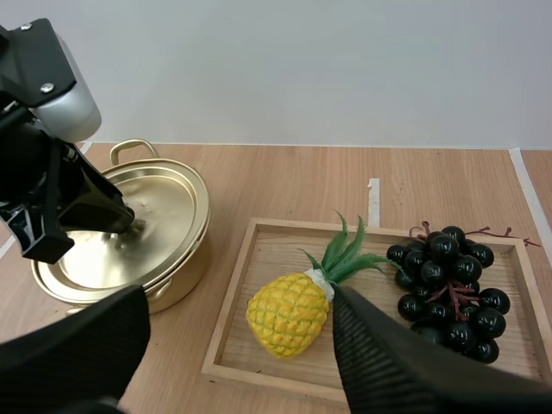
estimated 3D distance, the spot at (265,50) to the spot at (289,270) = 9.5 in
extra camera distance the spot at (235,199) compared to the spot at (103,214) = 5.7 in
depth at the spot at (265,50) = 14.5 in
